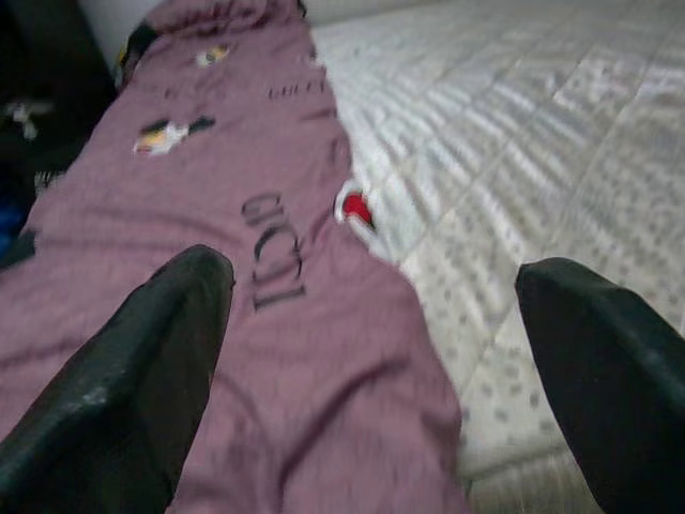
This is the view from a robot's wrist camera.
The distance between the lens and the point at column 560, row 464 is 24 cm.
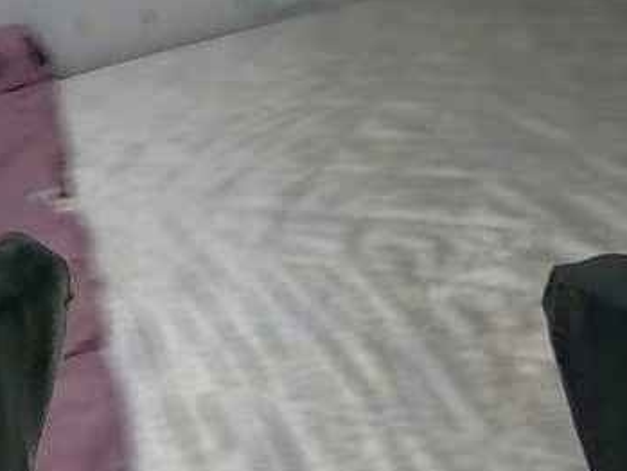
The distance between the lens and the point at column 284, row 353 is 65 cm.
